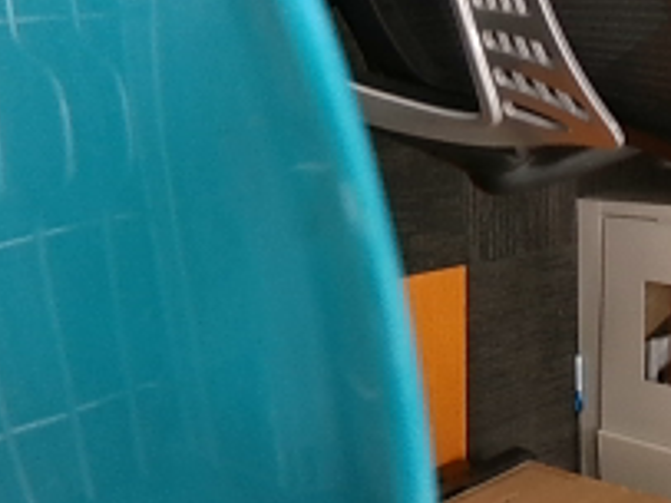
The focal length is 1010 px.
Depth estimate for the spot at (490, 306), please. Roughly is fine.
In this image, the depth of the spot at (490, 306) is roughly 185 cm.
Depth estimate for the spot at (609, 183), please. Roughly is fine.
In this image, the depth of the spot at (609, 183) is roughly 201 cm.
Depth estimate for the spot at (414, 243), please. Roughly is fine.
In this image, the depth of the spot at (414, 243) is roughly 170 cm.
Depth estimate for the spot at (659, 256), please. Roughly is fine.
In this image, the depth of the spot at (659, 256) is roughly 193 cm.
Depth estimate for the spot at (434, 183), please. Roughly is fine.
In this image, the depth of the spot at (434, 183) is roughly 172 cm.
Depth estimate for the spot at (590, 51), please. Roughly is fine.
In this image, the depth of the spot at (590, 51) is roughly 80 cm.
